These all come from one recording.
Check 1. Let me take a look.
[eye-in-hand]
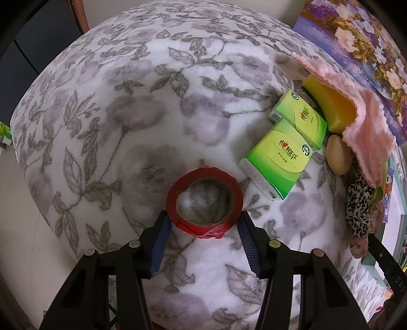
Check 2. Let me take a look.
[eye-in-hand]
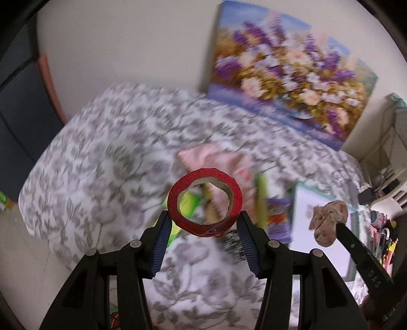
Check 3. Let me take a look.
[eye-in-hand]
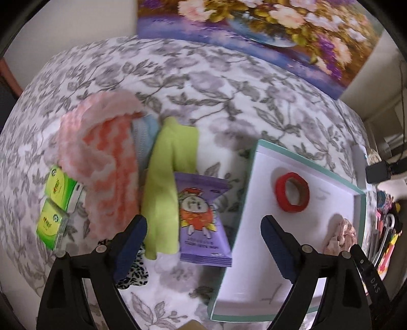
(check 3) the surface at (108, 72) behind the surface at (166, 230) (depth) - 9.1 centimetres.
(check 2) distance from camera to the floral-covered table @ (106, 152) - 37.5 centimetres.
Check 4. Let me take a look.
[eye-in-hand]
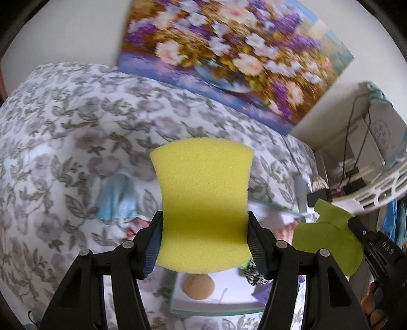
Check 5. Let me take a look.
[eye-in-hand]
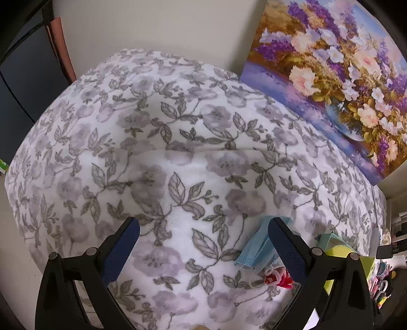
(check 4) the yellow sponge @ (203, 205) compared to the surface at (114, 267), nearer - The surface at (114, 267).
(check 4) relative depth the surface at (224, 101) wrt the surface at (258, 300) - 18.4 centimetres.
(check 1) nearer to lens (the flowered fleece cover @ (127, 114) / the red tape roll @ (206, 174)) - The red tape roll.
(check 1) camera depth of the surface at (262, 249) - 7.0 centimetres.
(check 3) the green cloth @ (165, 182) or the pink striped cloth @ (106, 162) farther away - The green cloth.
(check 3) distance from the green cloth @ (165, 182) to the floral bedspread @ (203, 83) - 18.3 centimetres.
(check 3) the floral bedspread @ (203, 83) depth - 23.0 centimetres.
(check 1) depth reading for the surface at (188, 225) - 10.7 centimetres.
